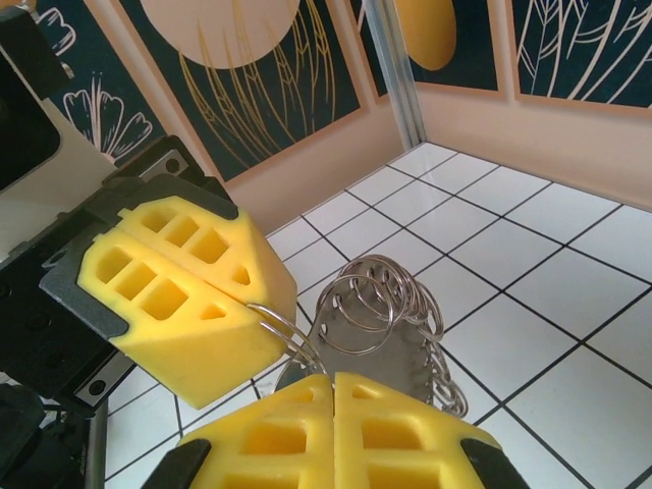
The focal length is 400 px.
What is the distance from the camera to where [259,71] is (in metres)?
0.70

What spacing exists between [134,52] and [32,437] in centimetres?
54.0

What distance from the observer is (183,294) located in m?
0.11

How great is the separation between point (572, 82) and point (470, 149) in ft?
0.77

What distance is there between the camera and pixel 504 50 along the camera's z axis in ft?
1.84

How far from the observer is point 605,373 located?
351mm

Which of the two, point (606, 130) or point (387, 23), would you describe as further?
point (387, 23)

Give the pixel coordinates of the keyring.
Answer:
(377, 300)

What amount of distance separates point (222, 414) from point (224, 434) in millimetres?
451

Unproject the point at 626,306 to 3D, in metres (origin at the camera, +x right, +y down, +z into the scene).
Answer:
(0.297, 0.057, 0.394)

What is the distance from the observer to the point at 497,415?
35.8 centimetres

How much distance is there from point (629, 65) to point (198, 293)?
1.742 feet

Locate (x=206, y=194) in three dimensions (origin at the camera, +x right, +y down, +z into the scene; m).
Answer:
(-0.038, -0.017, 0.127)

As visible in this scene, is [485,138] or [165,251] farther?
[485,138]

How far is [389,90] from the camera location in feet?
2.64

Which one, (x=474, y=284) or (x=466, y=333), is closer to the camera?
(x=466, y=333)

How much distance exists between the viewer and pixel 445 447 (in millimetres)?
61

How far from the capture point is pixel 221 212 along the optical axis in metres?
0.12
